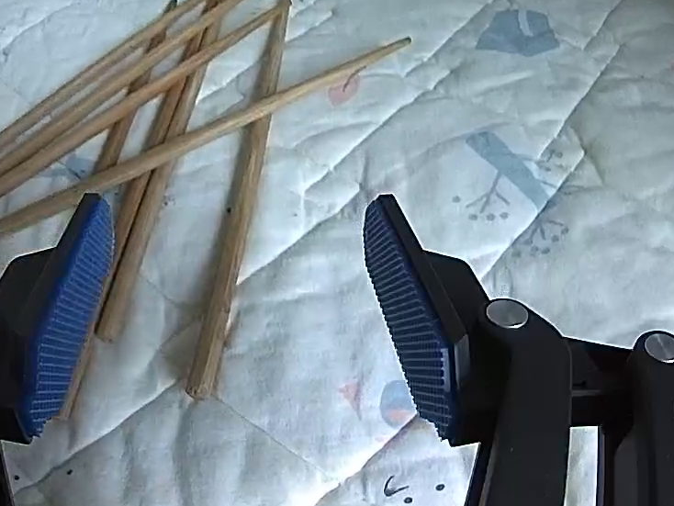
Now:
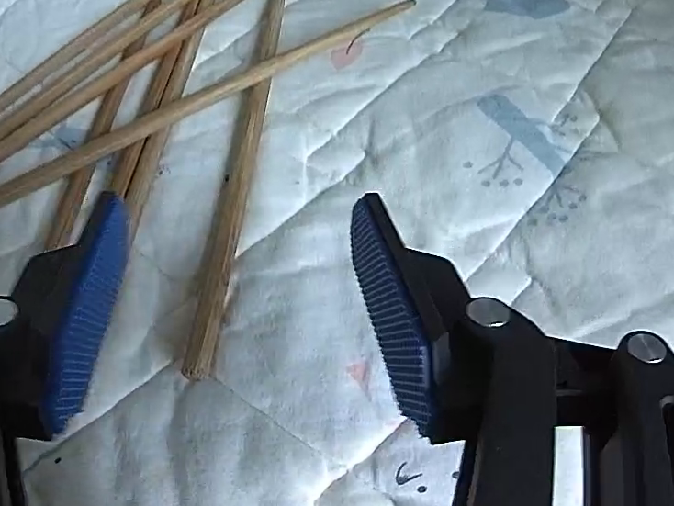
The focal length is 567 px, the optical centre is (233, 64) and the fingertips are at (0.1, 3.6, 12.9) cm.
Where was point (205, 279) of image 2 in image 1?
[208, 305]
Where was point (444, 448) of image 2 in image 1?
[429, 463]
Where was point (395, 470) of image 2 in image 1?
[383, 483]
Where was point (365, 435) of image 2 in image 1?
[355, 451]
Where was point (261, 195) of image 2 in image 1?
[261, 226]
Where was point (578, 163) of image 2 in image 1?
[562, 198]
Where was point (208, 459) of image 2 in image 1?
[210, 472]
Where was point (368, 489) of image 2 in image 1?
[358, 499]
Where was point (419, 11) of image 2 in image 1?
[413, 48]
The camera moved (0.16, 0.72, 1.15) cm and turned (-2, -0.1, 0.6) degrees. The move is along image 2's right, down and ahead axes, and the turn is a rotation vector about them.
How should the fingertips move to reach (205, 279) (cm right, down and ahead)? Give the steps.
Match in image 1: (208, 305)
Lens distortion: too large to triangulate
Depth ≈ 16.9 cm
Right of the camera ≈ -0.9 cm
Down from the camera ≈ 6.7 cm
From the fingertips = (right, down, depth) − fingertips = (-0.9, 6.7, 16.9) − (0.1, 3.6, 12.9) = (-1.0, 3.1, 4.0) cm
Between the fingers? no
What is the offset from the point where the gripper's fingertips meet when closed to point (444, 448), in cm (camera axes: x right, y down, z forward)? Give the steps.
Match in image 1: (429, 463)
Lens distortion: too large to triangulate
Depth ≈ 11.3 cm
Right of the camera ≈ 5.4 cm
Down from the camera ≈ 9.8 cm
From the fingertips = (right, down, depth) − fingertips = (5.4, 9.8, 11.3) − (0.1, 3.6, 12.9) = (5.3, 6.2, -1.6) cm
Between the fingers? no
